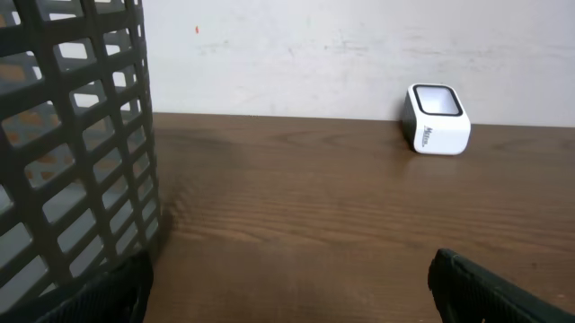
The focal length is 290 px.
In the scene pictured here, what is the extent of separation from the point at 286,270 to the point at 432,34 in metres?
0.467

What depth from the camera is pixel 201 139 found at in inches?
19.50

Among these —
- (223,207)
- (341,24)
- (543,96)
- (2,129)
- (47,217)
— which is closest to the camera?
(2,129)

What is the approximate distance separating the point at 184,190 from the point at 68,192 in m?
0.225

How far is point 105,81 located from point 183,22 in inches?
15.82

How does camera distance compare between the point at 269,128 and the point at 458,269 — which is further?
the point at 269,128

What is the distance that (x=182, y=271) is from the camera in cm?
27.6

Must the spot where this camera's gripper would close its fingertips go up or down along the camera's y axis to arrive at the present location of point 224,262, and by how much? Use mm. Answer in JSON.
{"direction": "down", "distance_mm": 65}

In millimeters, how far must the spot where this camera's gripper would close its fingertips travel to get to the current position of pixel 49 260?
134

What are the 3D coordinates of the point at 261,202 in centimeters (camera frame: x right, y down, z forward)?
(-3.5, 5.0, 36.5)

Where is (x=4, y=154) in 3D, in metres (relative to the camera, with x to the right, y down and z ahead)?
(-0.116, -0.003, 0.118)

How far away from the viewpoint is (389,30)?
0.500 m

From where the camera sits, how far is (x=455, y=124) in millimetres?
448

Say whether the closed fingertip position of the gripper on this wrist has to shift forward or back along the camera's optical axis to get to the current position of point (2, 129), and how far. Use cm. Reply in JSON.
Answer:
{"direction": "forward", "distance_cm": 2.1}

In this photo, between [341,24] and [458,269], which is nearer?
[458,269]

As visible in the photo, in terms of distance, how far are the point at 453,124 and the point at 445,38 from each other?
0.550 feet

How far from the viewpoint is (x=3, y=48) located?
0.111 metres

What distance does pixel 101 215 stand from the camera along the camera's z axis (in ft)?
0.595

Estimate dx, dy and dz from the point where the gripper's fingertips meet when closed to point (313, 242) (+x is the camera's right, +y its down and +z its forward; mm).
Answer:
(26, 52, 218)

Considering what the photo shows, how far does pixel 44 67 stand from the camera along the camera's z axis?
0.128 metres

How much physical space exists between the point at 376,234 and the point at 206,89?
0.419m

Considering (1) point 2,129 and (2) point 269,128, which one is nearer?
(1) point 2,129

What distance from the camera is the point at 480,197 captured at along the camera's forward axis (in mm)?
388

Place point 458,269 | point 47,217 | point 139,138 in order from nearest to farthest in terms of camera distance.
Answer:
point 458,269, point 47,217, point 139,138

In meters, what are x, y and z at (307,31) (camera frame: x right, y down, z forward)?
(0.031, -0.228, 0.508)

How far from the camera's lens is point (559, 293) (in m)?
0.272

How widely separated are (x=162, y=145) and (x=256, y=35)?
251 mm
